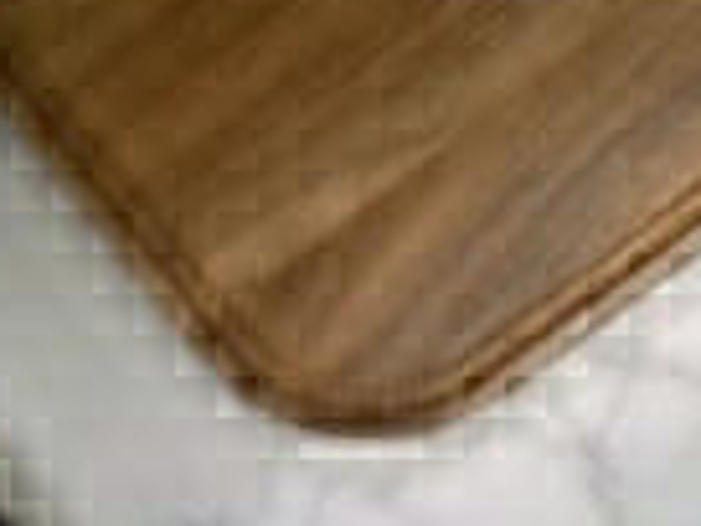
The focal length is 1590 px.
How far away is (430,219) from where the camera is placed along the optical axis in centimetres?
42.8

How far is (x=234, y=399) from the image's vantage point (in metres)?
0.446

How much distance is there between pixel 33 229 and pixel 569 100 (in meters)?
0.153

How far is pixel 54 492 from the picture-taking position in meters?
0.449

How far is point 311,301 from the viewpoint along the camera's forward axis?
42.9cm

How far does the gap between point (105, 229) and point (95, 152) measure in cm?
2.2

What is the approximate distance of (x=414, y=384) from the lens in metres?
0.428

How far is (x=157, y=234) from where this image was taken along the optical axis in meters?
0.433

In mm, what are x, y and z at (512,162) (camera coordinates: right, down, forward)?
(44, -27, 427)

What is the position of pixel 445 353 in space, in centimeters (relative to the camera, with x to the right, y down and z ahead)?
(2.6, 2.4, 42.8)

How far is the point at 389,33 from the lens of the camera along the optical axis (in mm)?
428

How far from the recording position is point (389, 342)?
0.428m

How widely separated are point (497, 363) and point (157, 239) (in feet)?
0.322

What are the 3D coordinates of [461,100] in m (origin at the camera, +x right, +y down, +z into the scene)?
(0.030, -0.044, 0.427)

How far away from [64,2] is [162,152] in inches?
1.93

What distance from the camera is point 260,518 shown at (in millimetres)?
446

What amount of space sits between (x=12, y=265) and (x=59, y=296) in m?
0.016

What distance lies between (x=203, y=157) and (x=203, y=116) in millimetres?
11
